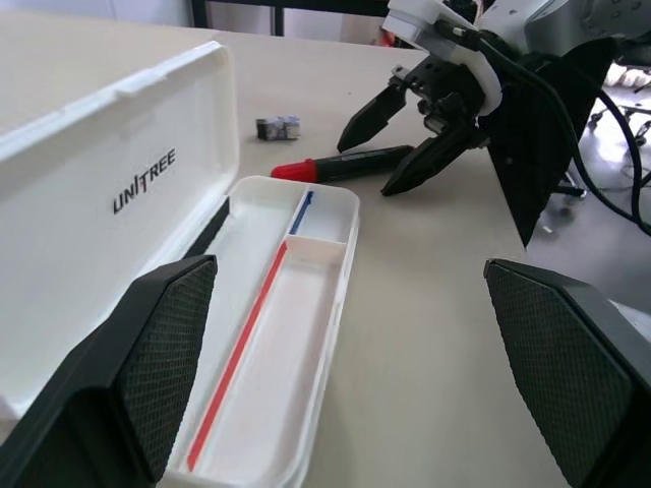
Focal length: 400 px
**Which is closer: the point at (367, 149), the point at (58, 203)?**
point at (58, 203)

**How far does the point at (93, 118) lie from the point of view of this shot? Measure in cm. Number only.**
14.2

**The point at (367, 149) and the point at (491, 100): distance? Measure in cm. Number only.**
11.5

**distance from the point at (514, 338) to the point at (588, 372)? Measure in cm. Number only.**
2.4

**Is the separation between the point at (44, 204) and the camera under 32 cm?**
yes

**quick q: the point at (588, 372) farther from cam than the point at (491, 100)?**
no

**Work out how far the point at (93, 118) is from the point at (44, 204). Measure in cm. Number only.**
3.5

**More than 5 cm between the camera and the point at (514, 338)?**
yes

